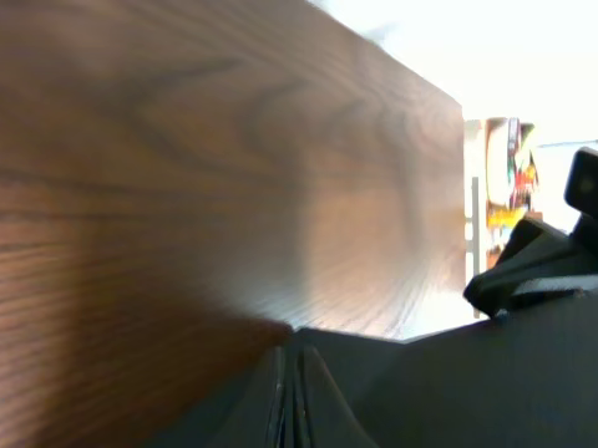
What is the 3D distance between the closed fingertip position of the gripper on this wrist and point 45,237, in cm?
11.9

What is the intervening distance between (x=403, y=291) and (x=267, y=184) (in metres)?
0.349

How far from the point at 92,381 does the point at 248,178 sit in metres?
0.150

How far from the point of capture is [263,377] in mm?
76

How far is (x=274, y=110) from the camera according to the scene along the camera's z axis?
0.976 ft

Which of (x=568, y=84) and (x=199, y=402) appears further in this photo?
(x=568, y=84)

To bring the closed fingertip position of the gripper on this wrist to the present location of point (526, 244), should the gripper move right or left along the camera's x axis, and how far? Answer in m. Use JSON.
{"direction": "right", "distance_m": 0.153}

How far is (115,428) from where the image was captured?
0.604 feet

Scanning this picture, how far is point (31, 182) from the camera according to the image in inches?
6.01

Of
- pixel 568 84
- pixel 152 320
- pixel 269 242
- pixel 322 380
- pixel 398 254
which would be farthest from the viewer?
pixel 568 84

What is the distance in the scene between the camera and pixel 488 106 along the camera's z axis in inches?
33.08

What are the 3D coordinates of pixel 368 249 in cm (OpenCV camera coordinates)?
(7.8, 2.9, 46.1)

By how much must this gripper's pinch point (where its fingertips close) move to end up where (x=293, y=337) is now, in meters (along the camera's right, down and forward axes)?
(-0.001, 0.053, 0.212)

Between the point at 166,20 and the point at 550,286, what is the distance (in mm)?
253

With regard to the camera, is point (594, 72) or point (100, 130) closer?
point (100, 130)

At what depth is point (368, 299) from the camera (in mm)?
462

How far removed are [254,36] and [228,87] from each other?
51mm

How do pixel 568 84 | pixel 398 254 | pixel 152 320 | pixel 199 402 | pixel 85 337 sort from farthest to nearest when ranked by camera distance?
pixel 568 84, pixel 398 254, pixel 199 402, pixel 152 320, pixel 85 337

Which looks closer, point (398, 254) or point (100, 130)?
point (100, 130)

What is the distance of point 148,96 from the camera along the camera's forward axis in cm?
20.0

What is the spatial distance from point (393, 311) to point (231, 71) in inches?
15.30

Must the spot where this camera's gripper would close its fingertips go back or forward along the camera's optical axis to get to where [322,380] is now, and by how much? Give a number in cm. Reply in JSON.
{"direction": "back", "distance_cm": 2.0}

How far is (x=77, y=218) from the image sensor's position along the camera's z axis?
0.169 metres

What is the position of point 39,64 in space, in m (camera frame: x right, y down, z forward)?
(-0.102, -0.063, 0.155)

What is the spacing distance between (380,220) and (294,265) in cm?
20.1

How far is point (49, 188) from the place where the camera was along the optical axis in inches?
6.24

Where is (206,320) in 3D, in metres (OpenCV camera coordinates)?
(-0.055, 0.057, 0.237)
